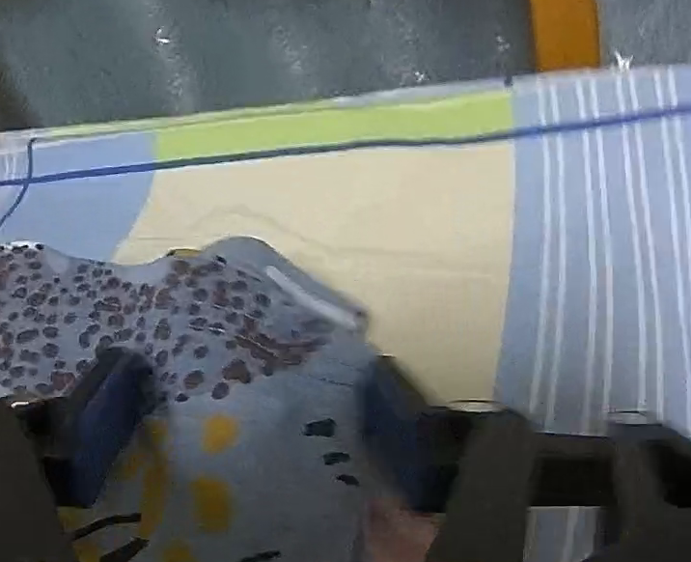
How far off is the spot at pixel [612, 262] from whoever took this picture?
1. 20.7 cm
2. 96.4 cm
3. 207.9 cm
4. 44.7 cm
1.
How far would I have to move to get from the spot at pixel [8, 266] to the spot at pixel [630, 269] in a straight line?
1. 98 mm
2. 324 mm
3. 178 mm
3.
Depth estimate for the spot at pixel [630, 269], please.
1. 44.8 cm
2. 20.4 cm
2.
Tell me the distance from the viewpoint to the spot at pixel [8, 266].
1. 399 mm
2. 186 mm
2.
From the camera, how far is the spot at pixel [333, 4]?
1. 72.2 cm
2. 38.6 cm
2.
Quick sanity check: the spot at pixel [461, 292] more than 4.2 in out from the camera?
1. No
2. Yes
2.
